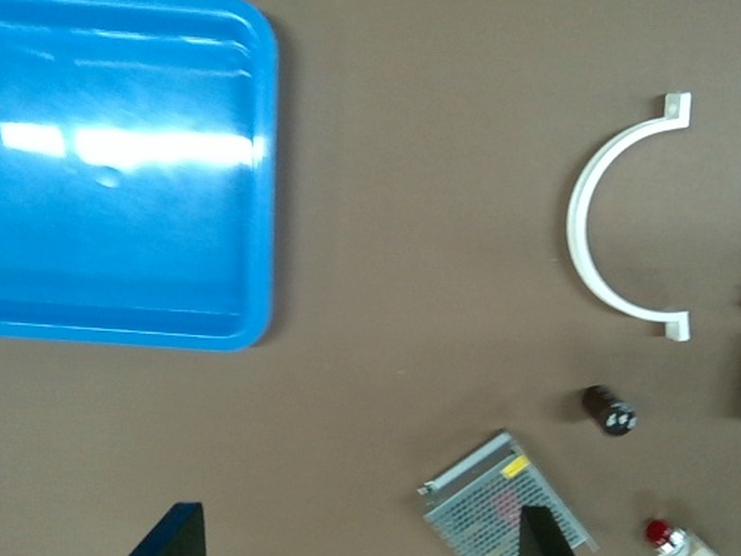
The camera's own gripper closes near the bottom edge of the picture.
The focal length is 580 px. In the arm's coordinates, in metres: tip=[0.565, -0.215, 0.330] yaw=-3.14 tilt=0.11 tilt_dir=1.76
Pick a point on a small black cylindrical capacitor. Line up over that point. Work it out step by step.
Small black cylindrical capacitor: pixel (615, 414)
Going straight down, the gripper lands at: (377, 320)
Offset right in the image ≈ 0.193 m
Offset up in the image ≈ -0.073 m
Image right, in the arm's axes = (cos(yaw), sin(yaw)) = (cos(-3.14), sin(-3.14)) = (-1.000, -0.002)
Image up, in the arm's axes = (-sin(yaw), cos(yaw)) = (0.002, -1.000)
Move = offset right · image right + offset up · image up = 0.193 · (-1.000, -0.002) + (-0.073) · (0.002, -1.000) = (-0.193, 0.073) m
New position = tip + move = (0.565, -0.215) + (-0.193, 0.073) = (0.372, -0.142) m
Distance to move = √((-0.193)² + 0.073²) = 0.206 m
Lined up before the move (within 0.02 m)? 0.206 ≥ 0.02, so no
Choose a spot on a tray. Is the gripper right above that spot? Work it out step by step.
Tray: pixel (98, 117)
Going straight down, the gripper lands at: (377, 320)
Offset right in the image ≈ -0.216 m
Offset up in the image ≈ 0.170 m
Image right, in the arm's axes = (cos(yaw), sin(yaw)) = (cos(-3.14), sin(-3.14)) = (-1.000, -0.002)
Image up, in the arm's axes = (-sin(yaw), cos(yaw)) = (0.002, -1.000)
Move = offset right · image right + offset up · image up = -0.216 · (-1.000, -0.002) + 0.170 · (0.002, -1.000) = (0.216, -0.170) m
New position = tip + move = (0.565, -0.215) + (0.216, -0.170) = (0.781, -0.385) m
Distance to move = √(0.216² + (-0.170)²) = 0.275 m
Lined up (within 0.02 m)? 0.275 ≥ 0.02, so no
